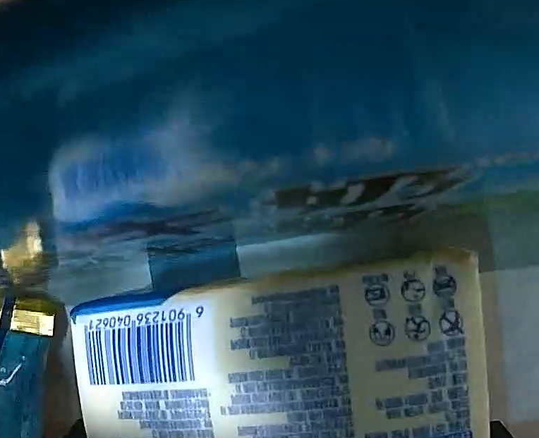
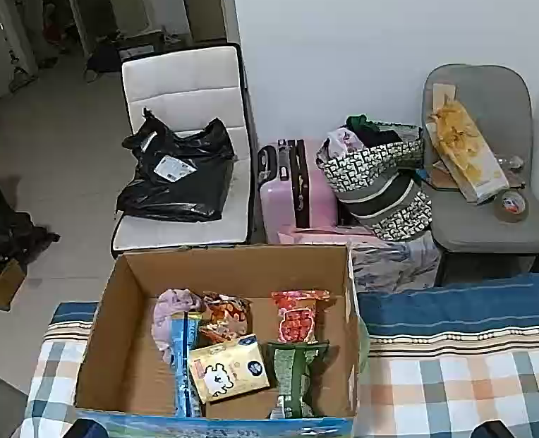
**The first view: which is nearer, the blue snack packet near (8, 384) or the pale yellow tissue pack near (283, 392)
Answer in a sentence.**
Of the blue snack packet near (8, 384) and the pale yellow tissue pack near (283, 392), the lower depth value goes to the pale yellow tissue pack.

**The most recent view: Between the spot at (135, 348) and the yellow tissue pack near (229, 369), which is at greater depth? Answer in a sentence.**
Of the pair the spot at (135, 348) and the yellow tissue pack near (229, 369), the one farther out is the spot at (135, 348).

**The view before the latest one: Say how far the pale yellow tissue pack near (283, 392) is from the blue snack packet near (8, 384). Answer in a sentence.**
The distance of the pale yellow tissue pack near (283, 392) from the blue snack packet near (8, 384) is about 3.2 inches.

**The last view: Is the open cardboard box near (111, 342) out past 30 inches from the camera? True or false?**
false

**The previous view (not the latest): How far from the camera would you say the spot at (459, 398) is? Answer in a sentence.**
The range from the camera to the spot at (459, 398) is 2.8 inches.

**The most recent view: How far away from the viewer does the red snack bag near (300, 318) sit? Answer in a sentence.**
The red snack bag near (300, 318) lies at roughly 22.7 inches from the camera.

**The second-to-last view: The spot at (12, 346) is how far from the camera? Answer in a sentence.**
Measured from the camera, the spot at (12, 346) is 4.0 inches away.

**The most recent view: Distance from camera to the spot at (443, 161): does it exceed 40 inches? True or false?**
true

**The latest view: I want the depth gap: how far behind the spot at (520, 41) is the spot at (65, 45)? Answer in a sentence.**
Subtracting the depth of the spot at (520, 41) from that of the spot at (65, 45) gives 130.1 inches.

